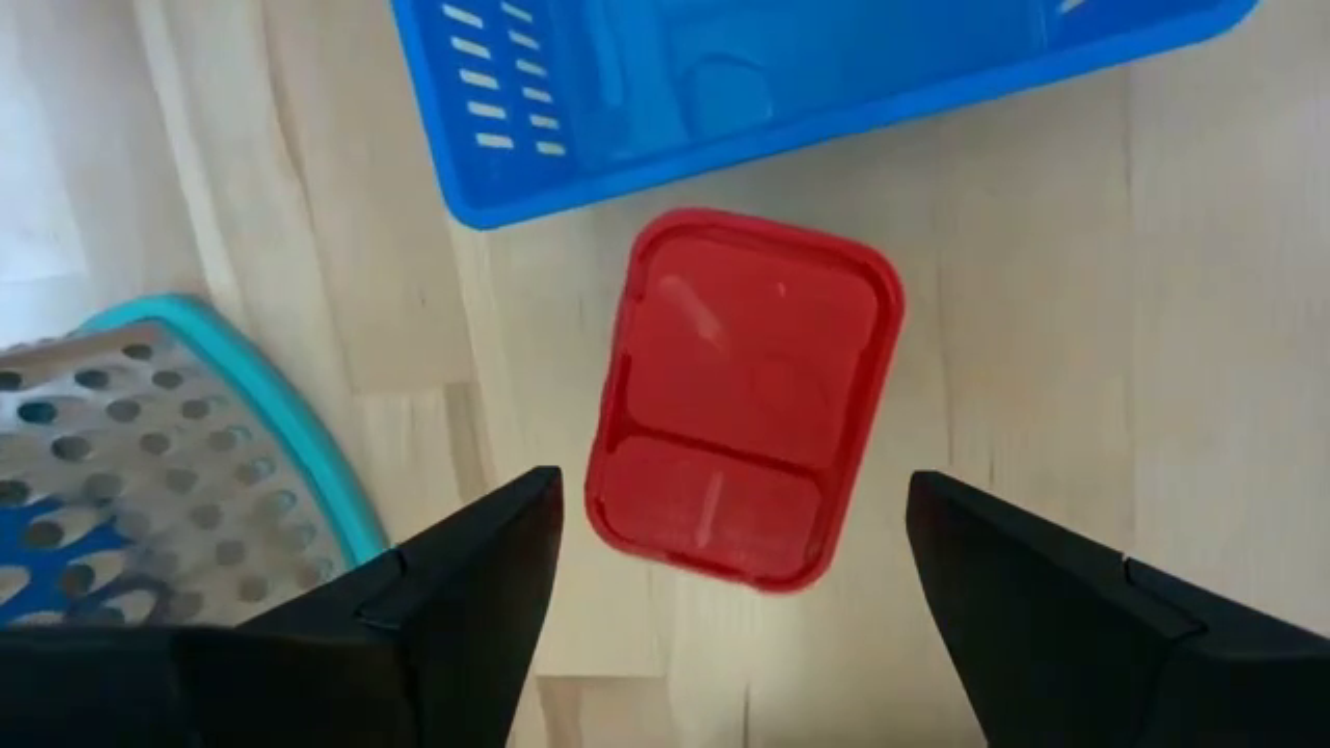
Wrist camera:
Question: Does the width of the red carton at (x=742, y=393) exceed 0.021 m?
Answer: Yep

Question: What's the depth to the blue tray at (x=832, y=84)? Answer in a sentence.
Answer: The distance between the lens and the blue tray at (x=832, y=84) is 0.177 m.

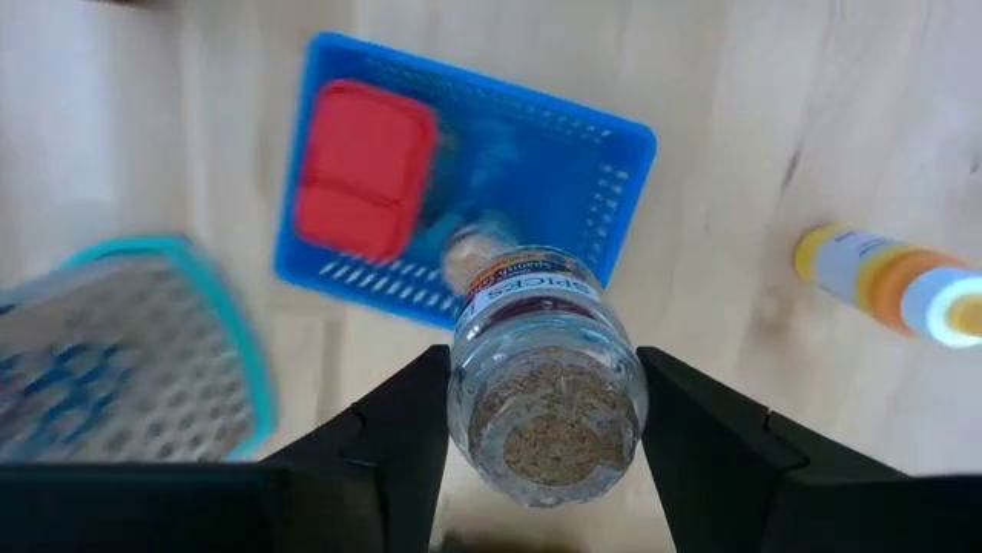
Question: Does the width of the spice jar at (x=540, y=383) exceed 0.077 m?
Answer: Nope

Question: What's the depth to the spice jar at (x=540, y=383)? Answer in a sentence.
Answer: The distance between the lens and the spice jar at (x=540, y=383) is 0.085 m.

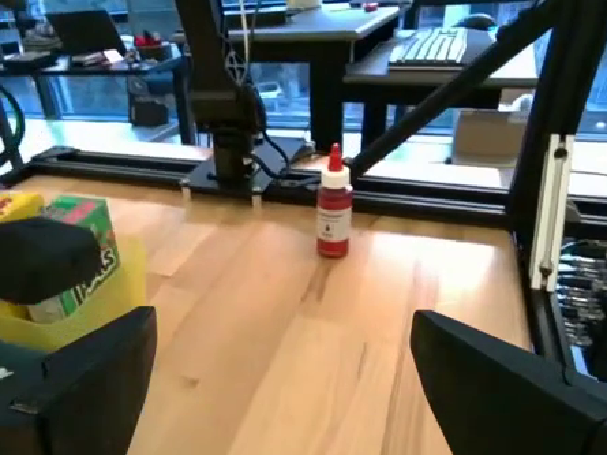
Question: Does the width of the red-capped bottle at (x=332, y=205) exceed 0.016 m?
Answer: Yep

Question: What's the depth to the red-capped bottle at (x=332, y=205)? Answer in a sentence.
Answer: The distance between the lens and the red-capped bottle at (x=332, y=205) is 0.447 m.

